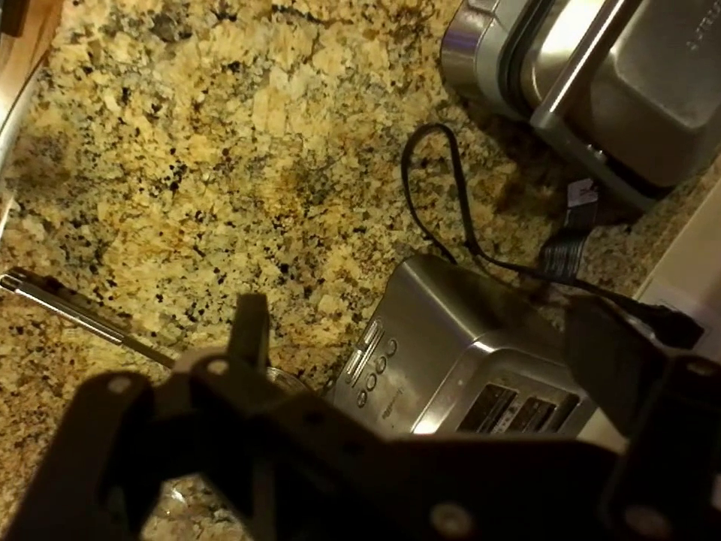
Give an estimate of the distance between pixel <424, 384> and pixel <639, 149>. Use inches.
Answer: 12 inches
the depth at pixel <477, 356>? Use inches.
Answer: 20 inches
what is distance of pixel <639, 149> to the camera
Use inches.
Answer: 21 inches
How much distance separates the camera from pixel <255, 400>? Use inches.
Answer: 4 inches
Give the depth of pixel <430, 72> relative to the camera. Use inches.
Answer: 23 inches
